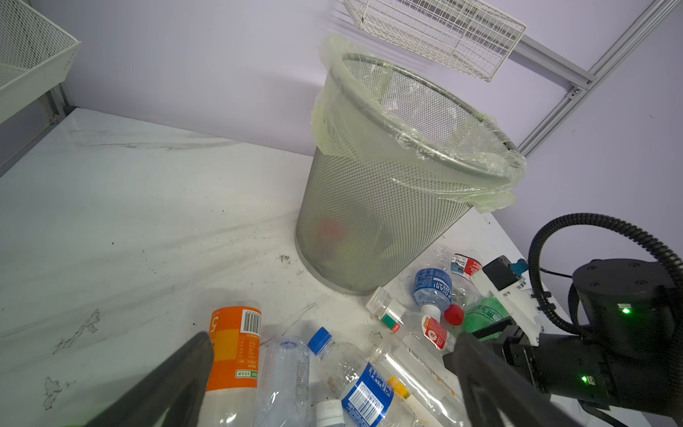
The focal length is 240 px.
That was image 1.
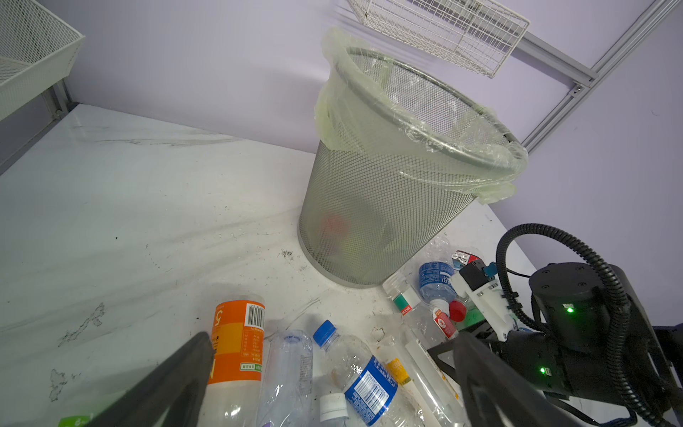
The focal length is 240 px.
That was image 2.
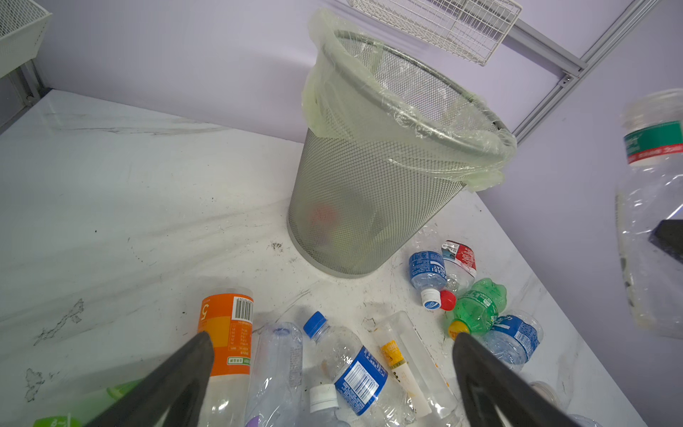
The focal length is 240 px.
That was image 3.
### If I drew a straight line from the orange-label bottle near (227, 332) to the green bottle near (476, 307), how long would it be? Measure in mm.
400 mm

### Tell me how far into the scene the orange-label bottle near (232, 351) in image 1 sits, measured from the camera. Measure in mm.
256 mm

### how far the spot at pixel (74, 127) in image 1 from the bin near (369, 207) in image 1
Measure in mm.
566 mm

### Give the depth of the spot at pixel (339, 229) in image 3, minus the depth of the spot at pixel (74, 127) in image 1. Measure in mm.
-97 mm

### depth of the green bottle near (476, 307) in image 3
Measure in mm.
421 mm

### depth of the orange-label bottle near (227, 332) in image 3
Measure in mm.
254 mm

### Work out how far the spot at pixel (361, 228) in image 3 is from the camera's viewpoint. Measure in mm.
335 mm

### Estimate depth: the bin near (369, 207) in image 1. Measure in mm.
297 mm

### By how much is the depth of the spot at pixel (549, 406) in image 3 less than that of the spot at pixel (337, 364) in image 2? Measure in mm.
255 mm

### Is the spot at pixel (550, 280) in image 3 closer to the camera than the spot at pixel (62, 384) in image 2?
No

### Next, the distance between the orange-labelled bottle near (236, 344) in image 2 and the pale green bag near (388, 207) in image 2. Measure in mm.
222 mm

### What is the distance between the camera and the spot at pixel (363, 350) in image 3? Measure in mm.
302 mm

